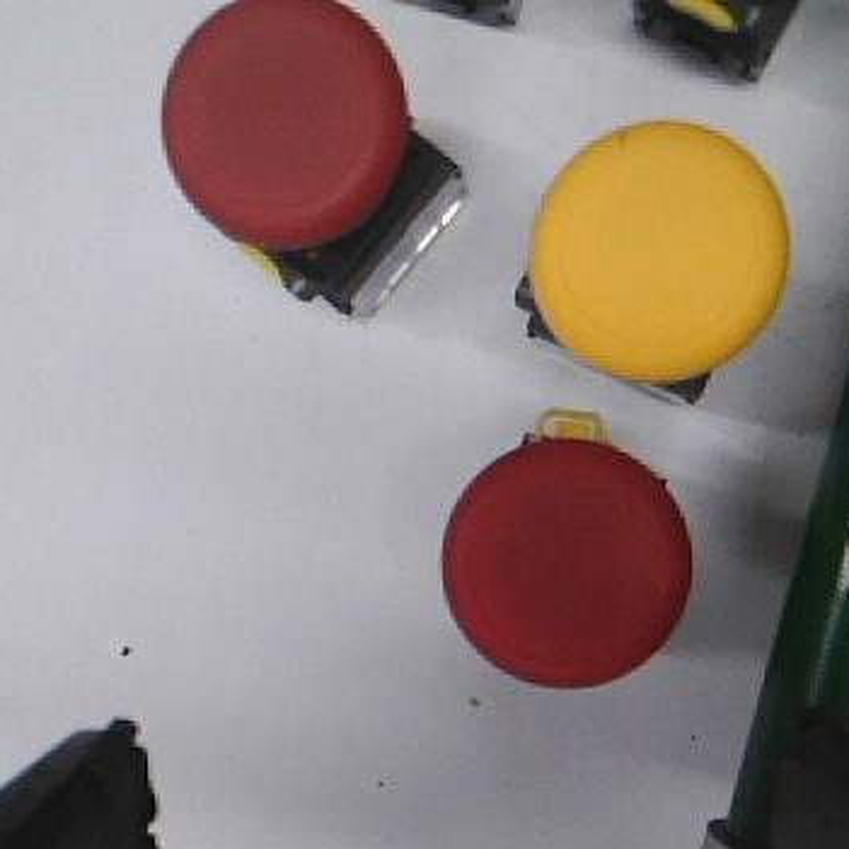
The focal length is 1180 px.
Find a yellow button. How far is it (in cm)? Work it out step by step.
Pixel: (656, 250)
Edges: (605, 373), (716, 132)
Apparent size = sqrt((716 - 605)**2 + (373 - 132)**2) = 265 px
True size ~ 3.9 cm
Depth = focal length * true size / apparent size = 1180 * 3.9 / 265 = 17.4 cm
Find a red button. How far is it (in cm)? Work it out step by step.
Pixel: (567, 557)
Edges: (478, 653), (656, 475)
Apparent size = sqrt((656 - 478)**2 + (653 - 475)**2) = 252 px
True size ~ 3.9 cm
Depth = focal length * true size / apparent size = 1180 * 3.9 / 252 = 18.3 cm
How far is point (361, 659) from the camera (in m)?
0.262
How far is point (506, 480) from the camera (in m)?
0.181
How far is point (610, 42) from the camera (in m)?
0.251
